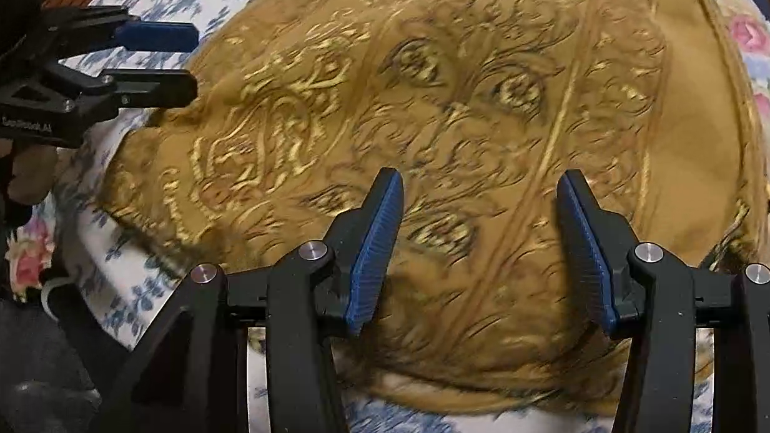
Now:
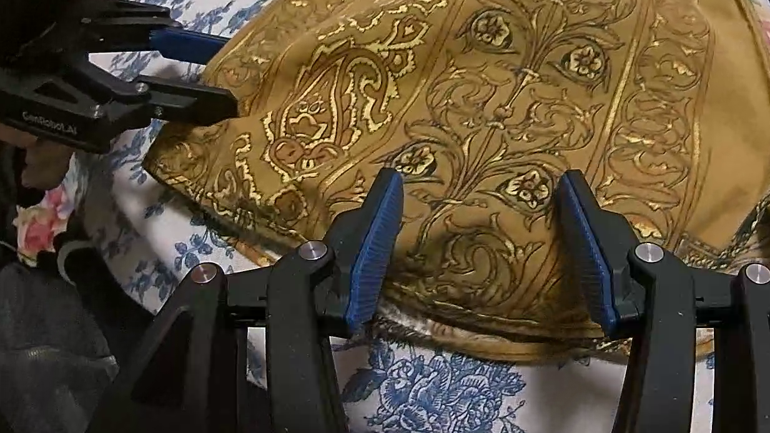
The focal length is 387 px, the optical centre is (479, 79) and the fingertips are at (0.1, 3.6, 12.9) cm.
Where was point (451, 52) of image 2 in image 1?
[375, 88]
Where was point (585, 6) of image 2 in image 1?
[519, 29]
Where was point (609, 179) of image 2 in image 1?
[542, 221]
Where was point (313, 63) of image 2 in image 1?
[241, 103]
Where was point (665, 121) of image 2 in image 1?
[610, 154]
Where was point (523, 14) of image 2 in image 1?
[450, 43]
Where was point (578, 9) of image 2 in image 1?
[511, 33]
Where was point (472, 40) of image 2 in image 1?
[396, 74]
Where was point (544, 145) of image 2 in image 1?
[467, 190]
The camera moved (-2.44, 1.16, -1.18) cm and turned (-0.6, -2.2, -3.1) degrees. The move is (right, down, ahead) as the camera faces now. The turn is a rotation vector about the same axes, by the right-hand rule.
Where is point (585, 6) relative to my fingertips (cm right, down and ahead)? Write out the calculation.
Match in image 1: (519, 29)
Lens distortion: too large to triangulate
Depth by eye ≈ 16.7 cm
Right of the camera ≈ 4.8 cm
Down from the camera ≈ -3.3 cm
From the fingertips = (right, down, depth) - fingertips = (4.8, -3.3, 16.7) - (0.1, 3.6, 12.9) = (4.7, -6.9, 3.8) cm
Between the fingers? no
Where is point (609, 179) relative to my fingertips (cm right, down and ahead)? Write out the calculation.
Match in image 1: (542, 221)
Lens distortion: too large to triangulate
Depth by eye ≈ 12.4 cm
Right of the camera ≈ 4.4 cm
Down from the camera ≈ 3.4 cm
From the fingertips = (right, down, depth) - fingertips = (4.4, 3.4, 12.4) - (0.1, 3.6, 12.9) = (4.3, -0.2, -0.5) cm
Between the fingers? maybe
